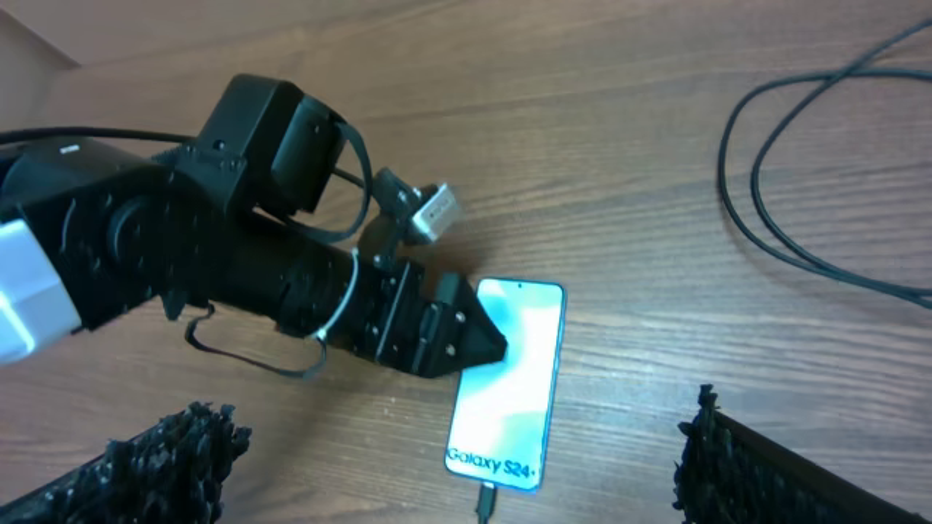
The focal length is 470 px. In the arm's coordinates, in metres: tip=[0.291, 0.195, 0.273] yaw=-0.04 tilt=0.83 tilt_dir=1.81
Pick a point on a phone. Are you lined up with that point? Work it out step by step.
Phone: at (500, 427)
Going straight down, the gripper lands at: (574, 438)
Error right in the image ~ -0.054 m
Error up in the image ~ 0.008 m
Image right, in the arm's axes = (cos(yaw), sin(yaw)) = (cos(-0.04), sin(-0.04)) = (0.999, -0.040)
Image up, in the arm's axes = (-sin(yaw), cos(yaw)) = (0.040, 0.999)
Move = error right * image right + error up * image up = -0.054 * (0.999, -0.040) + 0.008 * (0.040, 0.999) = (-0.054, 0.010) m
Goal = tip + move = (0.291, 0.195) + (-0.054, 0.010) = (0.237, 0.205) m
Distance to move = sqrt((-0.054)**2 + 0.010**2) = 0.055 m
Lined up (within 0.02 m)? 0.055 >= 0.02, so no
